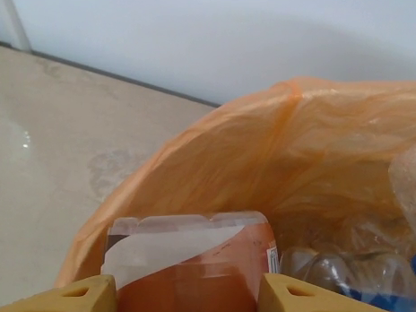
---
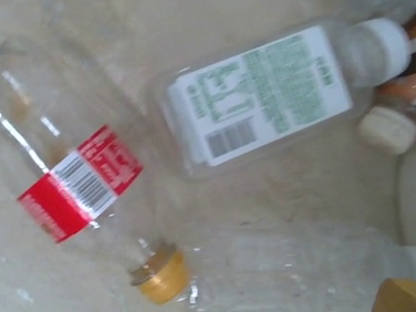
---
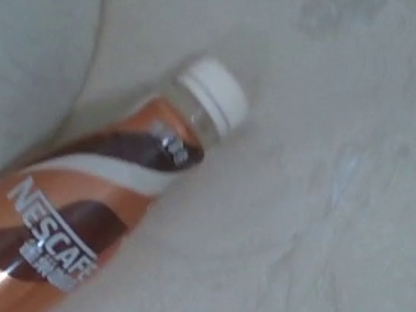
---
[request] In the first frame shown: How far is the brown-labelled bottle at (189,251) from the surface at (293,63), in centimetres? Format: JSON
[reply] {"answer_cm": 40.2}
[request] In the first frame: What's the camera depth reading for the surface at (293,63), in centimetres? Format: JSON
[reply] {"answer_cm": 45.5}
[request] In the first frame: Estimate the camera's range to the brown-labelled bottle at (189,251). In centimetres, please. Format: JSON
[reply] {"answer_cm": 9.6}
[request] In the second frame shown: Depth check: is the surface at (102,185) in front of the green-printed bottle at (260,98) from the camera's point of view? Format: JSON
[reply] {"answer": true}
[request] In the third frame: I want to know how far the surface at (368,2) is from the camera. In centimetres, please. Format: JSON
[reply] {"answer_cm": 27.7}
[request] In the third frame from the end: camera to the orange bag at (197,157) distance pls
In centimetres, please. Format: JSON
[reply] {"answer_cm": 15.7}
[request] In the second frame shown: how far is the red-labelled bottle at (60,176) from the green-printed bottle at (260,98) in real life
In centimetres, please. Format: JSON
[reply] {"answer_cm": 11.8}
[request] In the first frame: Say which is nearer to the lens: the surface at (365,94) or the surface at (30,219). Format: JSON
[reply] {"answer": "surface at (365,94)"}
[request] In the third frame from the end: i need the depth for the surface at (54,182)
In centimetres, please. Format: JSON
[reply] {"answer_cm": 44.1}
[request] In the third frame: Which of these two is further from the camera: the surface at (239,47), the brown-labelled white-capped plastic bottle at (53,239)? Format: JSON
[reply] {"answer": "surface at (239,47)"}
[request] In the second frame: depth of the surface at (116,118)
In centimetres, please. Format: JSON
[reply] {"answer_cm": 26.5}
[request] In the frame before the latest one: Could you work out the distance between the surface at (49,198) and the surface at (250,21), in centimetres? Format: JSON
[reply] {"answer_cm": 17.6}
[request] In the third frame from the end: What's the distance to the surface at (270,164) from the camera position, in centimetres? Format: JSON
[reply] {"answer_cm": 20.1}
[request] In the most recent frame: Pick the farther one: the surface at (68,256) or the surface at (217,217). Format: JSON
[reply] {"answer": "surface at (217,217)"}
